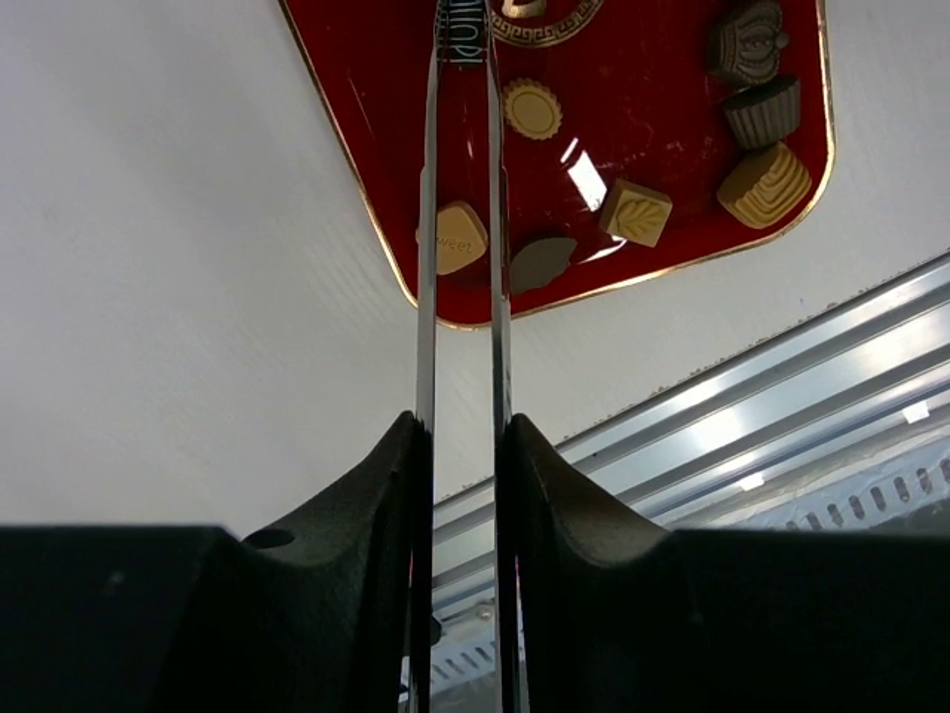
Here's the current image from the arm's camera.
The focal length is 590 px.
* **required lateral move for the red tray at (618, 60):** Right
* **remaining stroke from the jaw tips to the red tray:** 13.7 cm
